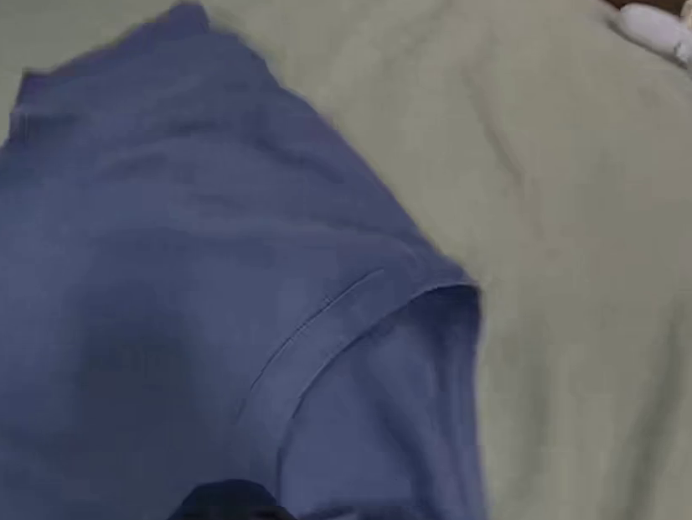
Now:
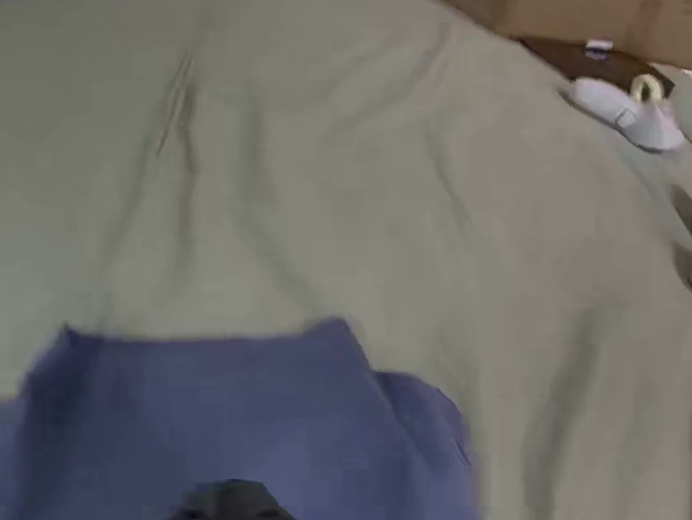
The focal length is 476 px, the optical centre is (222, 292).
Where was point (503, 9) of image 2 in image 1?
out of view
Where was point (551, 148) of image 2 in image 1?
[609, 89]
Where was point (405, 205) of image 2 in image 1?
[451, 175]
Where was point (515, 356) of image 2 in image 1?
[599, 367]
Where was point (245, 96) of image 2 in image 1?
[246, 55]
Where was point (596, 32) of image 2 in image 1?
out of view
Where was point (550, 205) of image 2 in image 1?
[619, 160]
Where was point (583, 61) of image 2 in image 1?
out of view
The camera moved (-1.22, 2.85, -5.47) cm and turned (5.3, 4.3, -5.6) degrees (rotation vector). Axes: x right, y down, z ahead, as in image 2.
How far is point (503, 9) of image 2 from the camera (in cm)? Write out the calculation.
Match in image 1: out of view, so can't triangulate
Estimated depth ≈ 47.3 cm
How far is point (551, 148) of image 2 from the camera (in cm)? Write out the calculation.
Match in image 1: (609, 89)
Lens distortion: too large to triangulate
Estimated depth ≈ 33.6 cm
